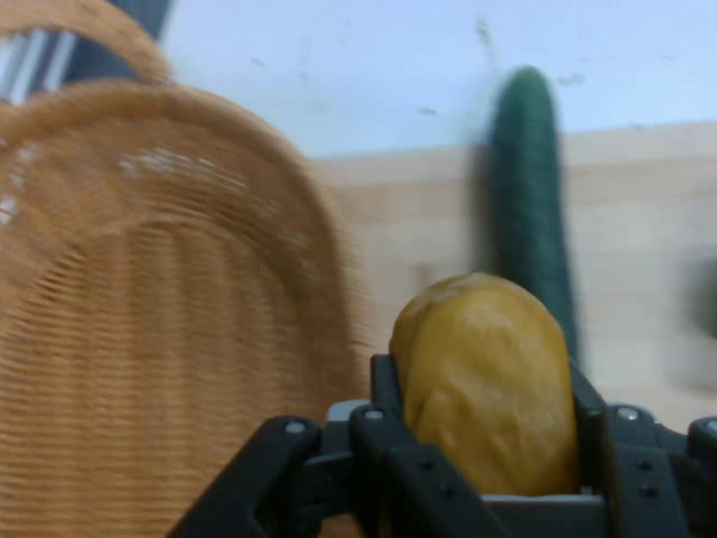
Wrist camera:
The distance from the camera to the point at [44, 206] is 37.3 cm.
Given the yellow-orange fruit seen at [487, 381] and the point at [92, 395], the farther one from the lens is the point at [92, 395].
The 3D distance between the point at [92, 395] and the cucumber seen at [537, 203] comes to 25.1 cm.
A string stretched from the point at [586, 246] to the point at [30, 105] would measure 29.0 cm.
Judging by eye, the point at [401, 223] is 37.4 cm from the camera.
Judging by eye, the point at [30, 105] is 34.0 cm from the camera.
The estimated depth of the cucumber seen at [537, 203] from the camera is 34.4 cm.
